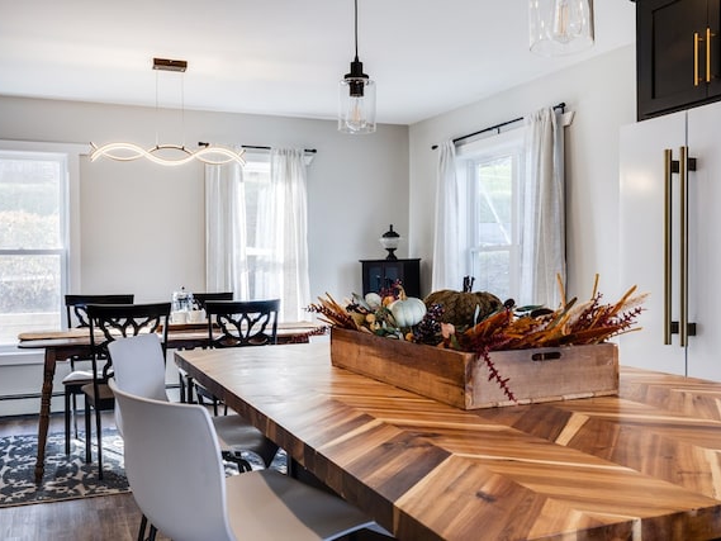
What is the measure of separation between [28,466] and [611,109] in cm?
397

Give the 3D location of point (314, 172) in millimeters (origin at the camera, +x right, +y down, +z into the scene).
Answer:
(-405, -867, 6309)

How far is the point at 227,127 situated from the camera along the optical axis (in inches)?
236

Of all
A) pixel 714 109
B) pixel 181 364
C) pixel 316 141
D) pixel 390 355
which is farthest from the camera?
pixel 316 141

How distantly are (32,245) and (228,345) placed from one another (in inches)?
97.4

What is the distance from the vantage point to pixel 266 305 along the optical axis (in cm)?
391

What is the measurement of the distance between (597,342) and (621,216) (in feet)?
6.34

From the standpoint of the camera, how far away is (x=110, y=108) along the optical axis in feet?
18.5

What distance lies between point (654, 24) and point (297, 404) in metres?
2.64

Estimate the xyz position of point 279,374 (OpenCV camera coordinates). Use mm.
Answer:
(-210, 269, 1836)

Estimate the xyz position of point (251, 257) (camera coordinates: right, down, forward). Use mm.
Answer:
(-926, -107, 6037)

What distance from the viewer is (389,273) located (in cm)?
619

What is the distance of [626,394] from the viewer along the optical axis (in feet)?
4.87

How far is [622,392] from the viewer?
1.51 m

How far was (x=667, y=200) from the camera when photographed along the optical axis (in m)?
2.98

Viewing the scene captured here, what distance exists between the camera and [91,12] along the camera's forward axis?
11.7 ft

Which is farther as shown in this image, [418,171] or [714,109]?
[418,171]

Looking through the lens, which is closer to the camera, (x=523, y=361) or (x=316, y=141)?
(x=523, y=361)

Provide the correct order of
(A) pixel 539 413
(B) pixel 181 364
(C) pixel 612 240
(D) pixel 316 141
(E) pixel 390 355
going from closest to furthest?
(A) pixel 539 413 < (E) pixel 390 355 < (B) pixel 181 364 < (C) pixel 612 240 < (D) pixel 316 141

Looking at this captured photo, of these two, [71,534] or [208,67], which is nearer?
[71,534]

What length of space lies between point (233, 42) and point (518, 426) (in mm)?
3468

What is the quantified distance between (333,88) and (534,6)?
376cm

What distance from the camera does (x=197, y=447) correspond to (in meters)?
1.21
